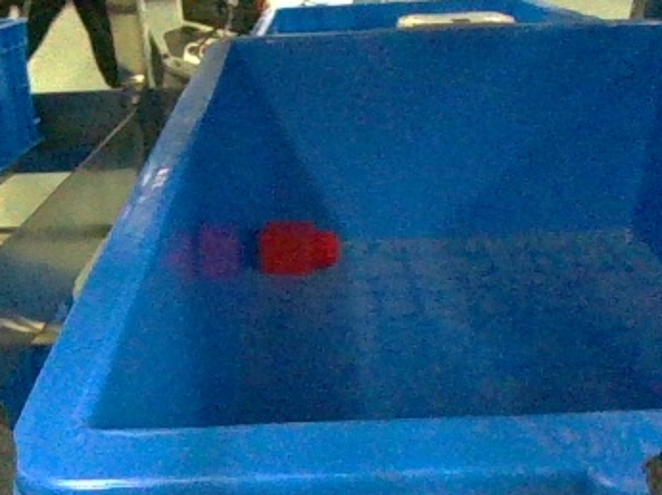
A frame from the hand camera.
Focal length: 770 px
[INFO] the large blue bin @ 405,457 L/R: right
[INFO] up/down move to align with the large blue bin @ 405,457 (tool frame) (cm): down by 4.2
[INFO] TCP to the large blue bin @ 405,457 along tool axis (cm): 3.9
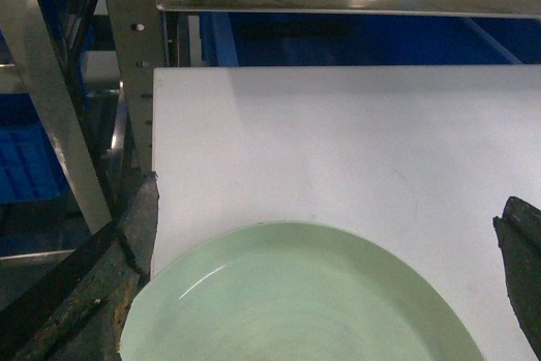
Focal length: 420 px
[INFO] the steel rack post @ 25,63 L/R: left
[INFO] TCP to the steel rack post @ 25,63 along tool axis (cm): 28.2
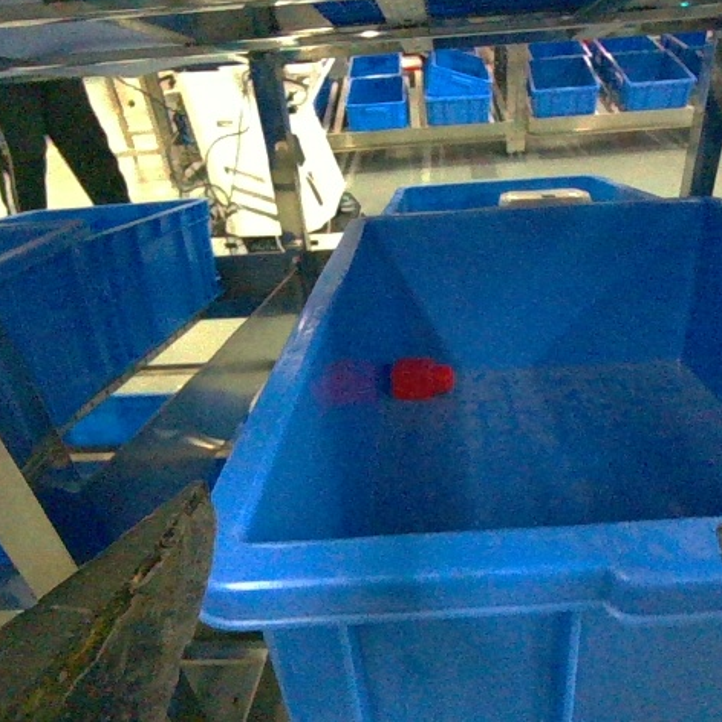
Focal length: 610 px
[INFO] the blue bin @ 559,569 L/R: right
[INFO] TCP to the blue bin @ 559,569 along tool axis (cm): 3.7
